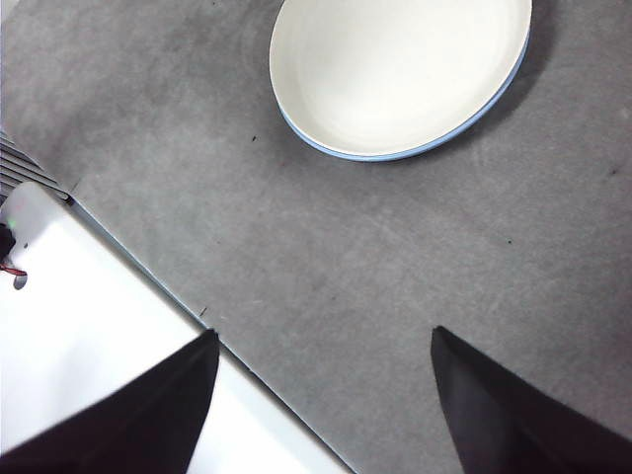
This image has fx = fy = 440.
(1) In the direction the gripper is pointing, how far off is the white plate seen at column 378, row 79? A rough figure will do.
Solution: Approximately 28 cm
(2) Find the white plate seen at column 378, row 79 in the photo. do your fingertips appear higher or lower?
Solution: Lower
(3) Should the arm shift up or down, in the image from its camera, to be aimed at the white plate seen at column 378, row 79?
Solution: Up
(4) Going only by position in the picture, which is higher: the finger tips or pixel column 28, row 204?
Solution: Pixel column 28, row 204
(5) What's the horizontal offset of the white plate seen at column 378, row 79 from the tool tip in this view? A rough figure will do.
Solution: Right by 4 cm
